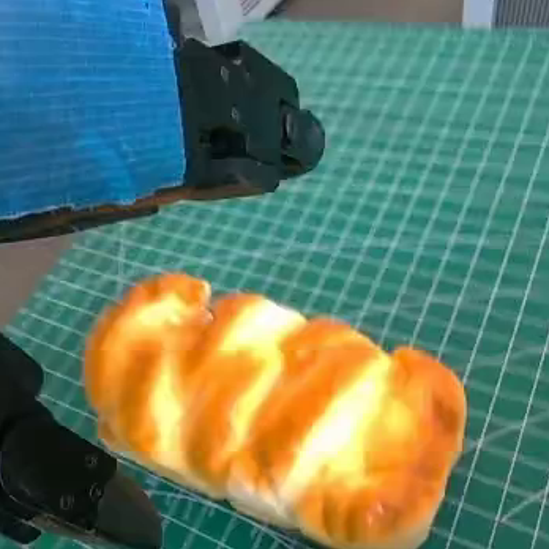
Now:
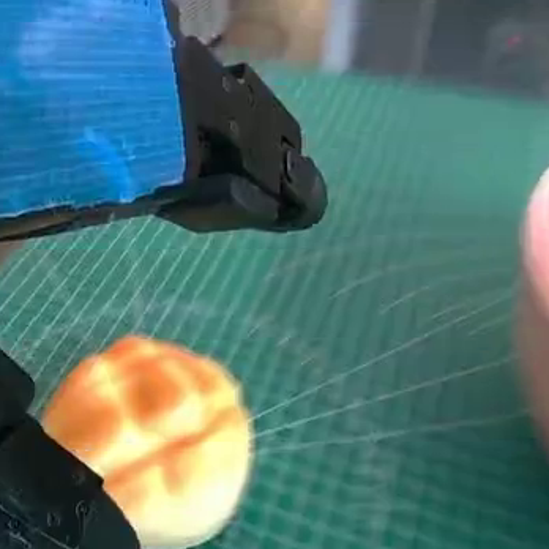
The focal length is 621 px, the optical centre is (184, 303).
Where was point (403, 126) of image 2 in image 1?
out of view
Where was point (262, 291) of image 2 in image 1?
hidden
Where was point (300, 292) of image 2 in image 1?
hidden
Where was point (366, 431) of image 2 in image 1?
out of view
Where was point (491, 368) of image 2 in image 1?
out of view
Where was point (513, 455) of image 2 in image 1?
out of view
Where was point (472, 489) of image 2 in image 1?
out of view
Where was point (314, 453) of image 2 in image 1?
out of view
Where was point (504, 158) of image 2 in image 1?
out of view
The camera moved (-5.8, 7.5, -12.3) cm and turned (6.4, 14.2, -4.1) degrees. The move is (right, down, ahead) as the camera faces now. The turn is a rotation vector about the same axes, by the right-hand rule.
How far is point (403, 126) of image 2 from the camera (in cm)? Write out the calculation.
Match in image 1: out of view, so can't triangulate
Depth by eye ≈ 41.2 cm
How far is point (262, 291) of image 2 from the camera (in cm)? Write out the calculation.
Match in image 1: hidden, so can't triangulate
Depth by eye ≈ 31.2 cm
